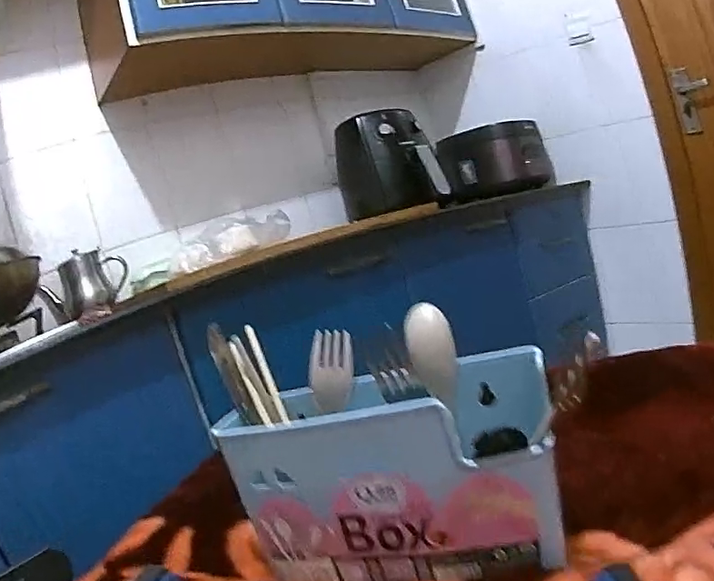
Work out which of the point at (394, 52) and the point at (418, 483) is closer to the camera.
=> the point at (418, 483)
The point at (316, 146) or the point at (448, 232), farther from camera?
=> the point at (316, 146)
how far is the point at (316, 146) from the point at (448, 232) in real life
Report lengths in feet.
=> roughly 2.0 feet
How much is the distance from the point at (418, 483) to the point at (400, 119) (feet)?
=> roughly 4.1 feet
What distance is the point at (400, 119) from the camera at (feet)?
=> roughly 4.6 feet
Give me the depth of the point at (555, 67). Report lengths in feet.
=> roughly 5.0 feet
Checking: how far is the point at (635, 7) from the point at (555, 67) (feet)?
=> roughly 1.1 feet
